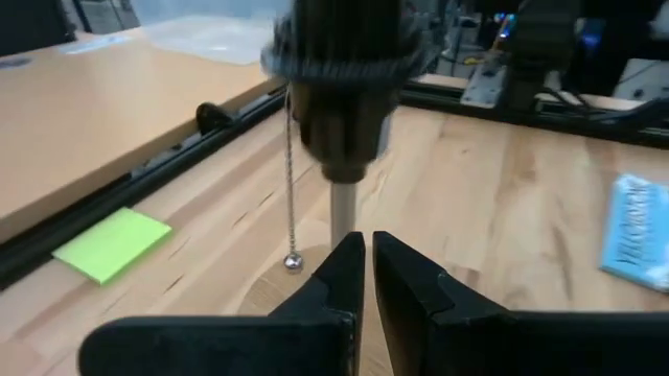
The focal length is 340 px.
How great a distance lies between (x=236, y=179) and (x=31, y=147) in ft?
0.977

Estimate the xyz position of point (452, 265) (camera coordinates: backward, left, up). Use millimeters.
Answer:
(-294, -100, -65)

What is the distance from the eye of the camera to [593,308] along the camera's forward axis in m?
0.256

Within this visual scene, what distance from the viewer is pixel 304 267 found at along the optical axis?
294 mm

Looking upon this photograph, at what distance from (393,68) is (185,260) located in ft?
0.898

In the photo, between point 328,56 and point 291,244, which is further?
point 291,244

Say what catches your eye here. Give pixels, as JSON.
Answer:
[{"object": "dark socket", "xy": [343, 94]}, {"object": "bead chain", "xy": [290, 179]}]

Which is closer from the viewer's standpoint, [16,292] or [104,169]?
[16,292]

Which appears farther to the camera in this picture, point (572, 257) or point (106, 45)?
point (106, 45)

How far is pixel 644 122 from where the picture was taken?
44.0 cm

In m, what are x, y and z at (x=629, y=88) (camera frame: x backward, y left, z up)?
(-0.806, -0.704, 0.249)

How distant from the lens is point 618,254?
0.289 m

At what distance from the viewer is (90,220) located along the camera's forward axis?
0.333 meters

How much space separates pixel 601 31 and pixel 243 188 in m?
0.905

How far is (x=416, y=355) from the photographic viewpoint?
66 millimetres

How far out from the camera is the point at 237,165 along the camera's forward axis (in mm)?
431

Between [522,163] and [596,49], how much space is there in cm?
62.3

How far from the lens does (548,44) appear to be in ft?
1.419
